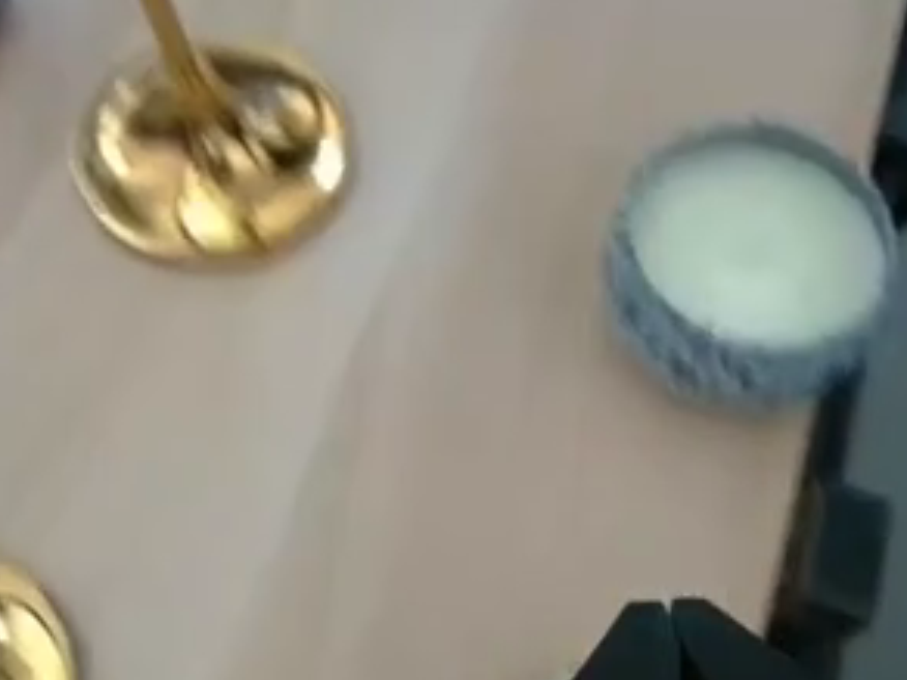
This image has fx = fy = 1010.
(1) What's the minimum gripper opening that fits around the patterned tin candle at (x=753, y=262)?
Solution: 6.3 cm
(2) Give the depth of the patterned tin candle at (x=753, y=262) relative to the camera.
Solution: 22.5 cm
